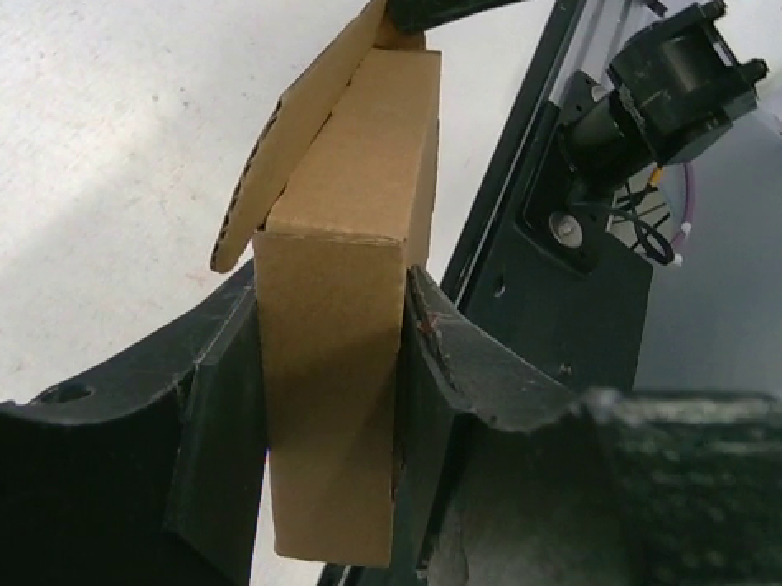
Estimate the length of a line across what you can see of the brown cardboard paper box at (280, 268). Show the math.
True size: about 3.1 cm
Endpoints: (211, 260), (403, 283)
Size in pixels = sqrt((403 - 211)^2 + (283 - 260)^2) = 193 px
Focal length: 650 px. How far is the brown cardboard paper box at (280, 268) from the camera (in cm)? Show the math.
Depth = focal length * true size / size in pixels = 650 * 3.1 / 193 = 10.4 cm
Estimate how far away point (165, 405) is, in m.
0.072
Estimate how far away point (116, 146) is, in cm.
35.2
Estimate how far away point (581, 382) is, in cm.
41.8
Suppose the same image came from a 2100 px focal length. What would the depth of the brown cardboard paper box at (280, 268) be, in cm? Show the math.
Depth = focal length * true size / size in pixels = 2100 * 3.1 / 193 = 33.7 cm
